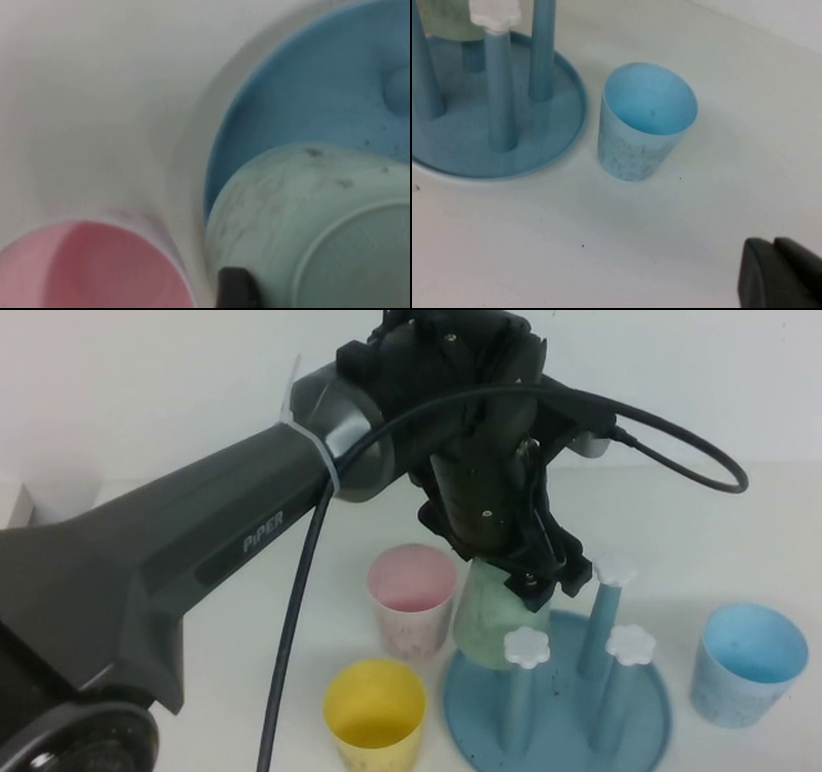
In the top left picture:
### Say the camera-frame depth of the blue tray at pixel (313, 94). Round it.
about 27 cm

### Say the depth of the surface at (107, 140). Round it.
about 27 cm

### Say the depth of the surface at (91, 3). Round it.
about 27 cm

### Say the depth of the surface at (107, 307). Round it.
about 26 cm

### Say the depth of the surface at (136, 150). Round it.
about 27 cm

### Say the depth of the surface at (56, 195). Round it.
about 27 cm

